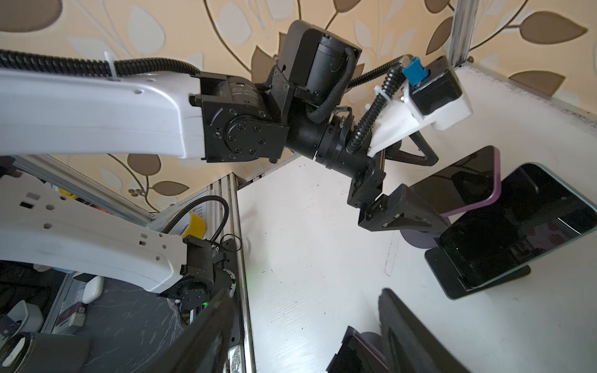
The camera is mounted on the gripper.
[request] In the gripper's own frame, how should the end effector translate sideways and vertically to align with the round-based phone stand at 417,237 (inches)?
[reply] 7.6 inches right, 6.0 inches down.
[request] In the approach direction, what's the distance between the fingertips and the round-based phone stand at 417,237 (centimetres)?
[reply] Roughly 22.0 centimetres.
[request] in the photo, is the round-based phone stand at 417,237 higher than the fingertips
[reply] Yes.
